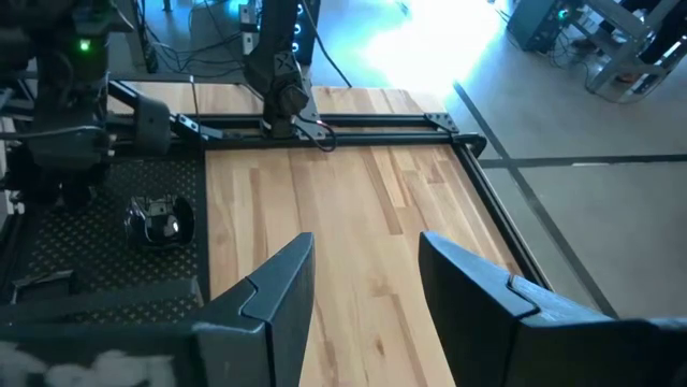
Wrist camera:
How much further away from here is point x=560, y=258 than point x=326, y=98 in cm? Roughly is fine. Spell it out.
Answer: Ninety-eight centimetres.
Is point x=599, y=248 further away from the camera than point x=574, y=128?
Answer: No.
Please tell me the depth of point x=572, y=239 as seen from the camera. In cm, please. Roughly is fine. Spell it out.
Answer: One hundred eighty-three centimetres.
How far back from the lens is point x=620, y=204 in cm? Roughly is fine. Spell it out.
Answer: Two hundred nine centimetres.
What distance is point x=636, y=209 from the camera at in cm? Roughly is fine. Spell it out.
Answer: Two hundred nine centimetres.
